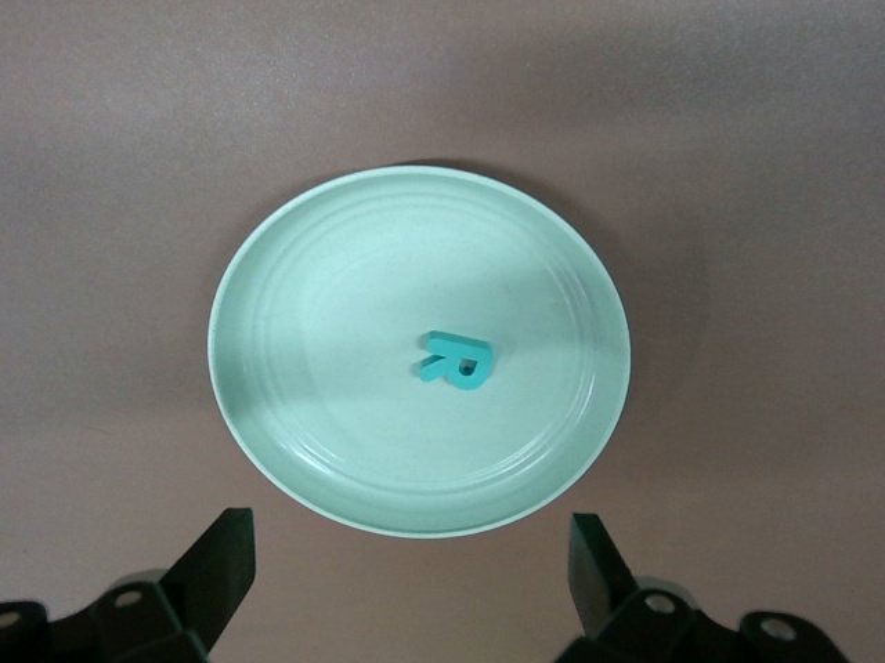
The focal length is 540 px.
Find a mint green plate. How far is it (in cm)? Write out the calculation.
Pixel: (318, 359)
Opposite edges: (208, 352), (629, 352)
Apparent size = 629 - 208 = 421 px
Actual size ≈ 19.6 cm
Depth = focal length · actual size / apparent size = 540 · 19.6 / 421 = 25.1 cm
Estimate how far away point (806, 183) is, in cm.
24.1
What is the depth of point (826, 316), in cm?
26.9
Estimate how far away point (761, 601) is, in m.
0.356
